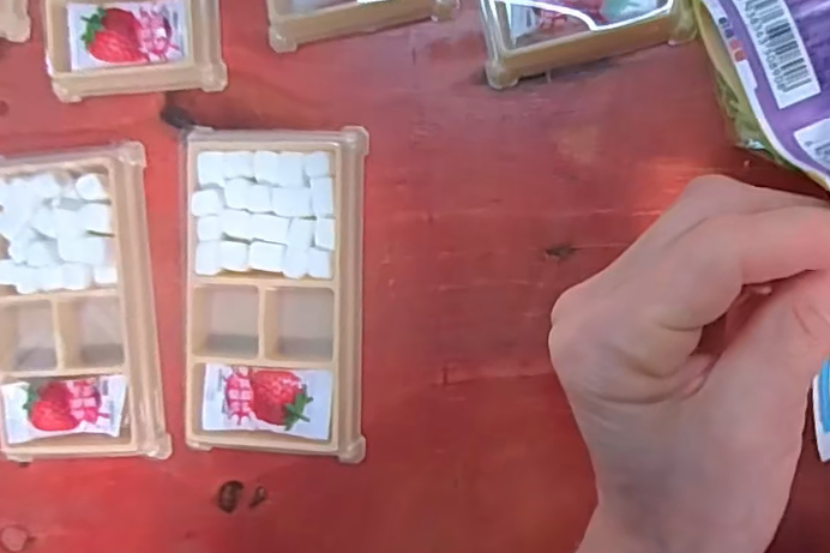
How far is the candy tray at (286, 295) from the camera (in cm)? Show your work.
Edges: (275, 130), (275, 453)
Physical span ≈ 13.4 cm
Span in pixels = 453 - 130 = 323 px
Focal length ≈ 700 px
Distance from the camera = focal length × physical span / span in pixels = 700 × 13.4 / 323 = 29.0 cm
